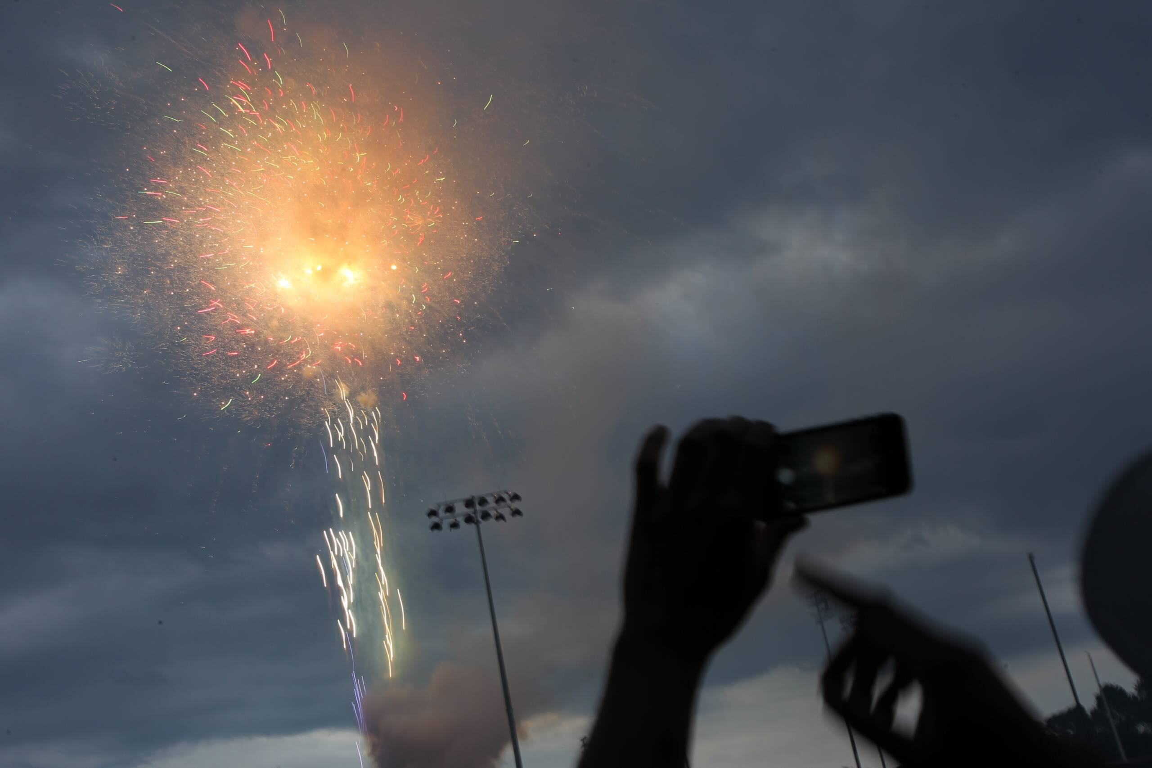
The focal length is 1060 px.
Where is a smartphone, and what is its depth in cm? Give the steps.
Location: (842, 464)
Edge pixels: (776, 480), (907, 448)
Size in pixels = √((907 − 776)² + (480 − 448)²) = 135 px
True size ≈ 9.5 cm
Distance = focal length × true size ÷ size in pixels = 1060 × 9.5 ÷ 135 = 74.6 cm
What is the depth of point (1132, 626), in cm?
68.2
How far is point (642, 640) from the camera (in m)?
0.671
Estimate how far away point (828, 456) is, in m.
0.751
